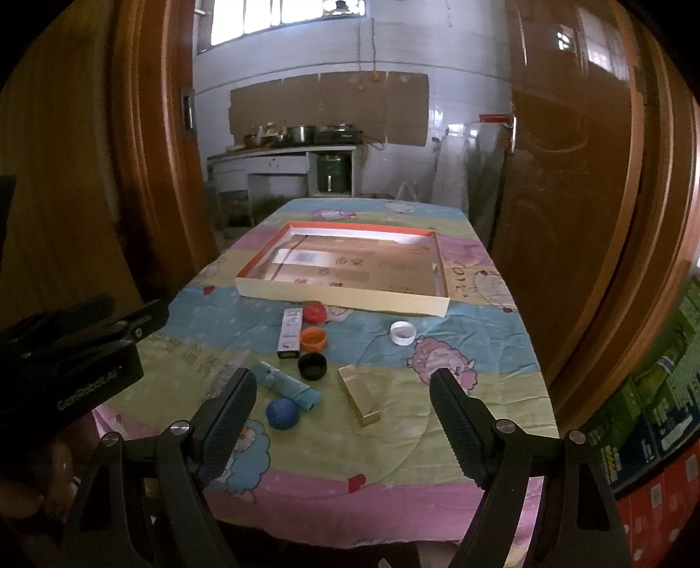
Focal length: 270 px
the lone cap @ <403, 332> depth value: 0.310 m
straight-line distance the lone cap @ <403, 332> to the shallow box tray @ <341, 302>: 0.092 m
range offset the shallow box tray @ <341, 302> behind the spot at <425, 519>: 0.207 m
distant one of the blue ball @ <282, 413>, the long carton @ <290, 332>: The long carton
depth of the tube @ <287, 385>: 0.250 m
more distant: the spot at <448, 348> or the spot at <545, 256>: The spot at <545, 256>
